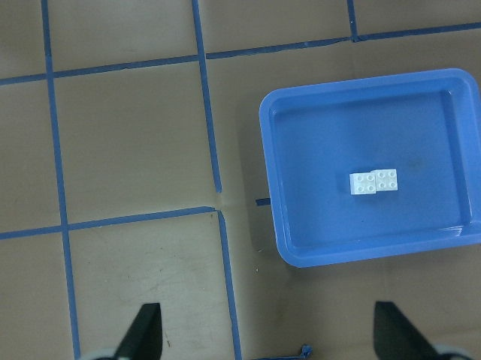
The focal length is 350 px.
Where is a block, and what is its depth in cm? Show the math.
Location: (363, 181)
Edge pixels: (350, 184), (375, 183)
Apparent size = sqrt((375 - 350)^2 + (184 - 183)^2) = 25 px
Physical size: about 3.7 cm
Distance = focal length * physical size / apparent size = 350 * 3.7 / 25 = 51.8 cm
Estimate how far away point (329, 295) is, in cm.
53.0
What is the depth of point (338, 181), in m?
0.54
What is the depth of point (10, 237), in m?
0.53
